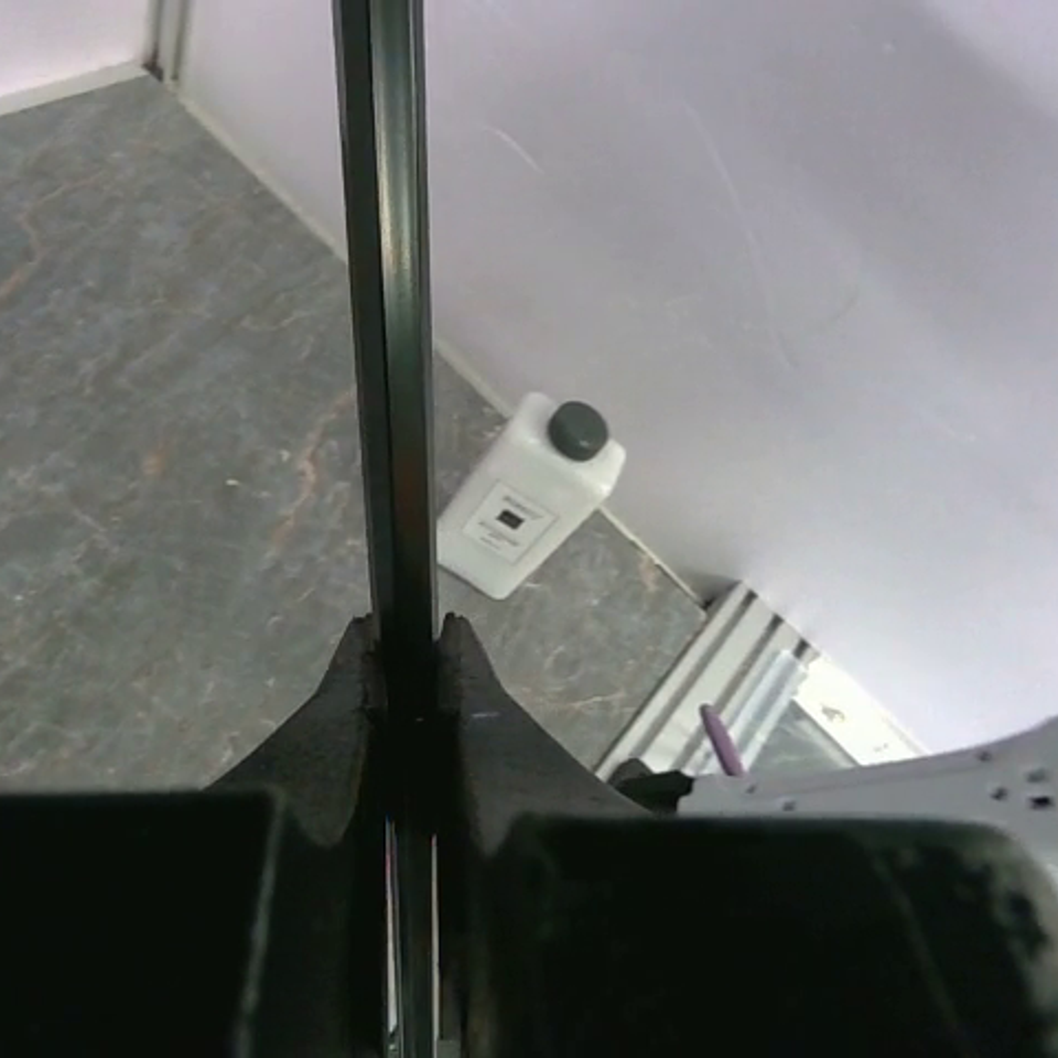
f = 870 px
What would you say the width of the round cap @ [576, 428] is? Report lengths in mm.
35 mm
How far is the round cap @ [576, 428] from me, looking through this camera? Report lengths in mm.
507 mm
